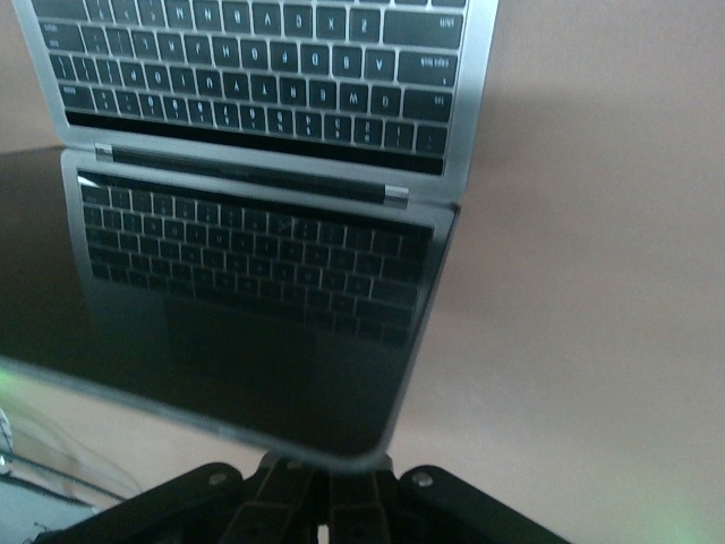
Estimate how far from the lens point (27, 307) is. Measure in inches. 5.2 in
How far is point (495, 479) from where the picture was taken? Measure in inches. 15.5 in
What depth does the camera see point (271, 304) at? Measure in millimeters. 146 mm
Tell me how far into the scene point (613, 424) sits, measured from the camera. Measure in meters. 0.327 m
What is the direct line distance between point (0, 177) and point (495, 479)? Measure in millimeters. 434 mm
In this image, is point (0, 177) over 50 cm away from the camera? no
